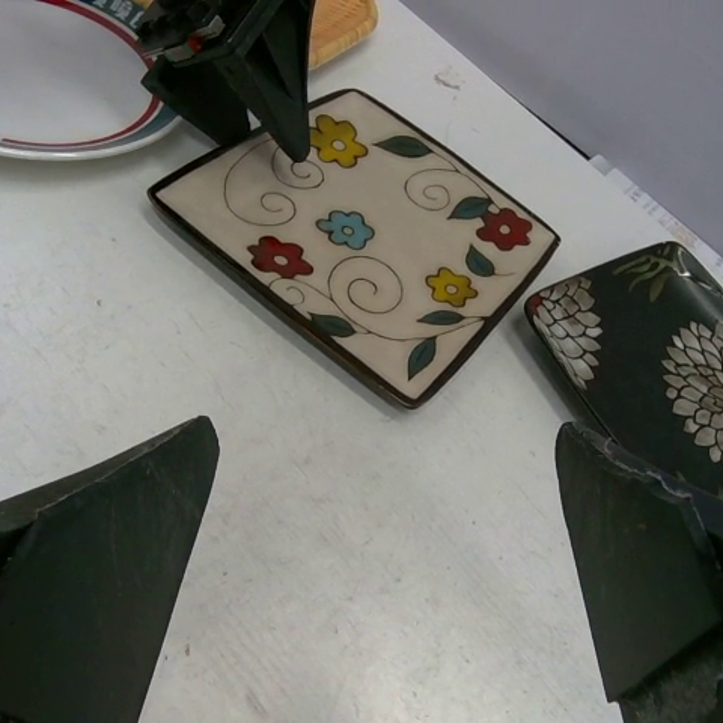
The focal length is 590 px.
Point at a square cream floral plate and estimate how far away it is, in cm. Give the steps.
Position in the image: (386, 249)
Edges: (248, 139), (489, 330)
Size in pixels = √((489 - 248)² + (330 - 139)²) = 308 px
Physical size ≈ 20.9 cm
Distance from the camera = focal length × physical size / size in pixels = 590 × 20.9 / 308 = 40.0 cm
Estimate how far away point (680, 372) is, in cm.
42.3
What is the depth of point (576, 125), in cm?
59.2
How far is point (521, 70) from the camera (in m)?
0.60
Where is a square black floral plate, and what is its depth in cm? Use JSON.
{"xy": [660, 354], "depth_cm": 42.6}
